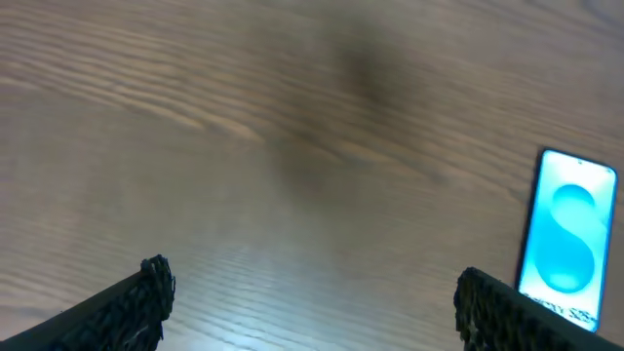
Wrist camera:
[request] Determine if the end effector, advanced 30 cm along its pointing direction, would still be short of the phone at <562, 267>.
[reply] no
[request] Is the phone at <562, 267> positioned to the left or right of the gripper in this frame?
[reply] The answer is right.
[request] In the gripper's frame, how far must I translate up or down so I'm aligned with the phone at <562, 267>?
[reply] The gripper should go 12.9 cm down.
